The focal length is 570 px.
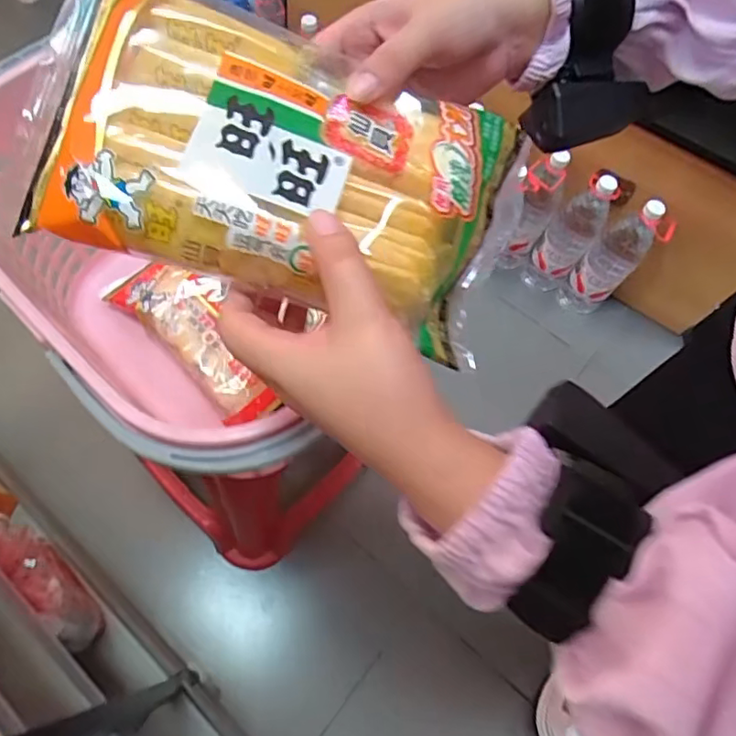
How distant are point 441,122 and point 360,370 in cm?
13.6

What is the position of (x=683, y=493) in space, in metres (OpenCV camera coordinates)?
(0.121, 0.048, 0.234)

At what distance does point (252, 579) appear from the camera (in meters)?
1.014

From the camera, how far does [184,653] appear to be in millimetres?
937

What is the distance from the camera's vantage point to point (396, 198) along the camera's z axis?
26.9cm

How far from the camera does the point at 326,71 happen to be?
0.927 ft

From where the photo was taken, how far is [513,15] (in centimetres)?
28.8

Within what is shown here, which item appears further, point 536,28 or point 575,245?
point 575,245

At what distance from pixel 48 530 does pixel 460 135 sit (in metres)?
0.882

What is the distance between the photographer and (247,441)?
35.7 centimetres

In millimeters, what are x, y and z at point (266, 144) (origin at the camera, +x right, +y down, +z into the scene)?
(-44, -98, 242)

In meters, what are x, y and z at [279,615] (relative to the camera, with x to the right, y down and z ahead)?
(-0.153, 0.418, 0.998)

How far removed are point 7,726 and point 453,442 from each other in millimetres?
393

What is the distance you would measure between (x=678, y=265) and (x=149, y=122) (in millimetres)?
1221

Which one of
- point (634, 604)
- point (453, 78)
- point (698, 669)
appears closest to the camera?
point (698, 669)

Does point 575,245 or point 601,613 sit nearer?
point 601,613

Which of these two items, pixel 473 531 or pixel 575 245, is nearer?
pixel 473 531

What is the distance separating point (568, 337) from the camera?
134.7cm

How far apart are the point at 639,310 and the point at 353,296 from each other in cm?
124.5

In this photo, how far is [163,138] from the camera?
0.807ft

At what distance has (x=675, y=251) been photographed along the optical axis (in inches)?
47.13

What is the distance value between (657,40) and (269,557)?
3.002 ft

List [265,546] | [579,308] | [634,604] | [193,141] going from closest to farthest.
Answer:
[634,604], [193,141], [265,546], [579,308]
